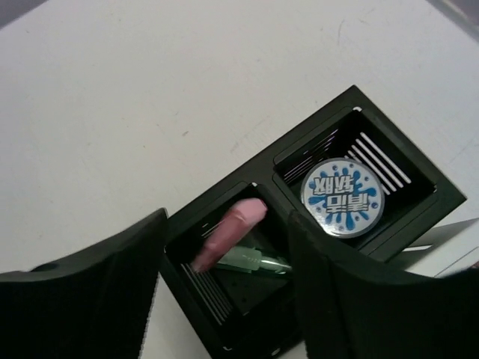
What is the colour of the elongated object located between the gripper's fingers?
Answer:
The elongated object between the gripper's fingers is pink.
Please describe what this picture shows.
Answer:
The picture shows a dark gripper positioned over a black, slotted container with two compartments, one holding a round blue-and-white item with printed characters and the other holding a greenish object beneath a pink one.
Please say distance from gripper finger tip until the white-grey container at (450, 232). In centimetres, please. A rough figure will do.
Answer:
15 cm
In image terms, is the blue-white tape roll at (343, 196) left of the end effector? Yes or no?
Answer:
no
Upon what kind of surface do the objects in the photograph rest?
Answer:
The objects rest upon a plain, whitish surface.
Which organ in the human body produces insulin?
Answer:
The pancreas
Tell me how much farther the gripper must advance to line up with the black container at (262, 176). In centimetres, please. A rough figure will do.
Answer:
5 cm
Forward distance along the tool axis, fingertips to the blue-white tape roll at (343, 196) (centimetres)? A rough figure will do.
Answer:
5 cm
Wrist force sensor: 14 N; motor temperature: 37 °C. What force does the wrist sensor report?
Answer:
14 N
